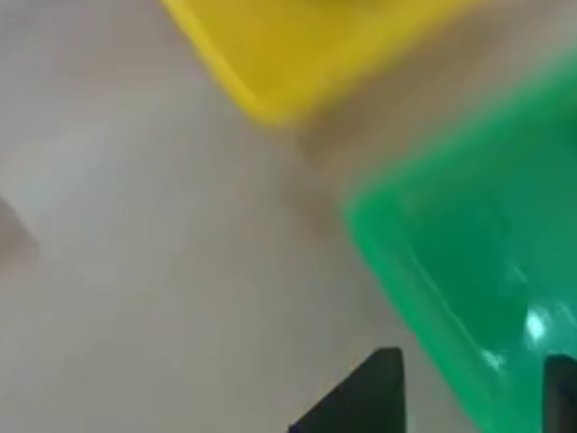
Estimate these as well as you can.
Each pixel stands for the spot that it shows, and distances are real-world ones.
- How far are the spot at [321, 52] and the spot at [129, 168] from each other? No need to be exact. Use a full sentence.
- The direct distance between the spot at [321, 52] and the spot at [129, 168] works out to 8 cm.
- I'd like the distance from the camera to the spot at [445, 241]. No need to be exact. Use a full sentence.
- From the viewpoint of this photo, the spot at [445, 241] is 24 cm away.
- How far is the spot at [52, 247] from me, looking through this camera? No need to be exact. Use a full sentence.
- Seen from the camera, the spot at [52, 247] lies at a depth of 26 cm.
- Work out how far the spot at [259, 355] is from the camera's viewpoint. No need to be exact. Use a full sentence.
- The z-distance from the camera to the spot at [259, 355] is 25 cm.
